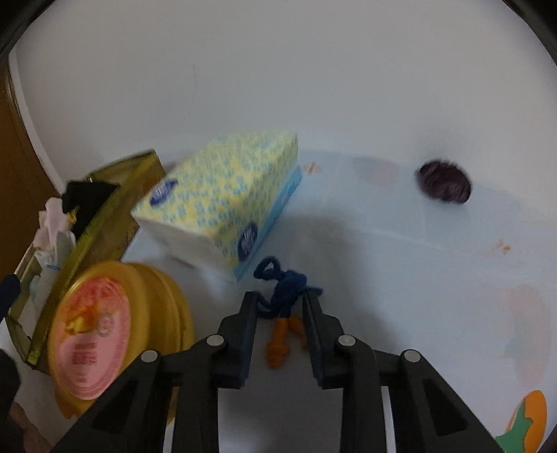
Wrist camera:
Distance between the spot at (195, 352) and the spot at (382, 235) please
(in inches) 6.0
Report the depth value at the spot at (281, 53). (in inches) 7.3
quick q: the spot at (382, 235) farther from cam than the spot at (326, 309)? yep
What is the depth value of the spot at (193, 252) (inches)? 5.5
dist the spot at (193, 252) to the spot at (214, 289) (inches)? 1.2
